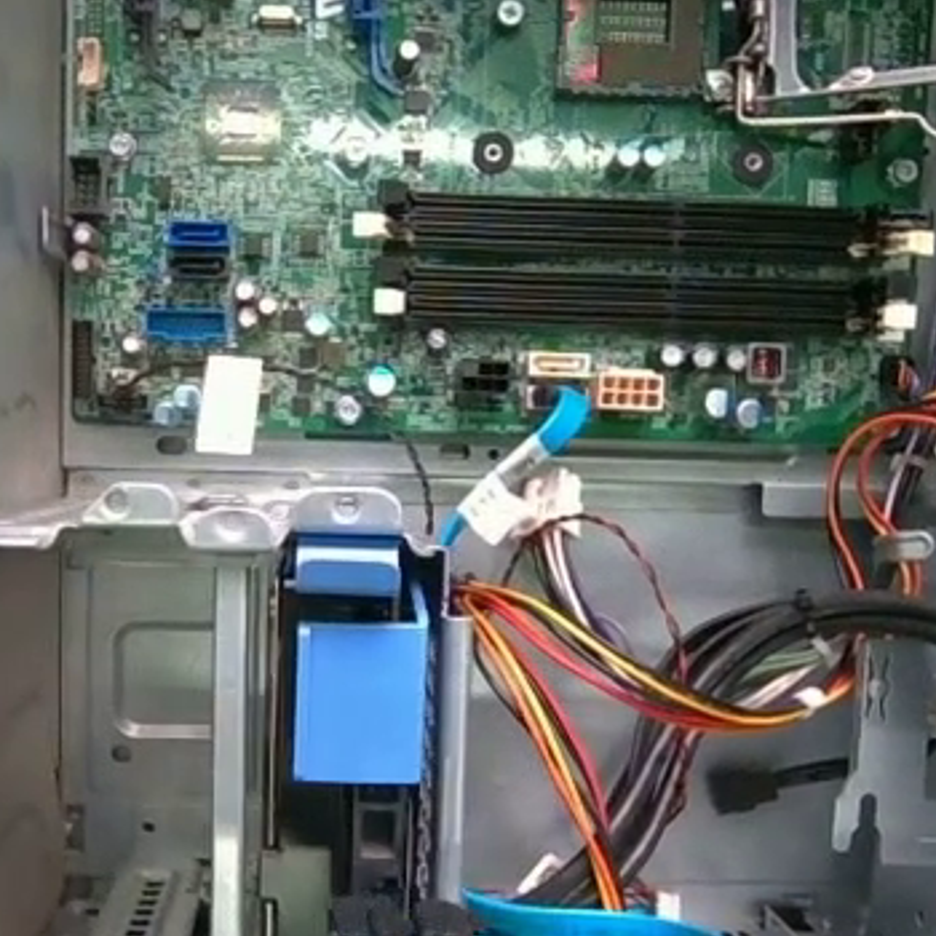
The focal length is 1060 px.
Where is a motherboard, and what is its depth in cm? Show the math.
Position in the image: (415, 151)
Opposite edges: (69, 149), (920, 165)
Size in pixels = √((920 - 69)² + (165 - 149)²) = 851 px
Actual size ≈ 24.3 cm
Depth = focal length × actual size / size in pixels = 1060 × 24.3 / 851 = 30.3 cm
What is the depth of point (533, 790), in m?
0.332
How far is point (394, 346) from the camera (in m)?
0.304
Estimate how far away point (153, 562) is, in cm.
32.5
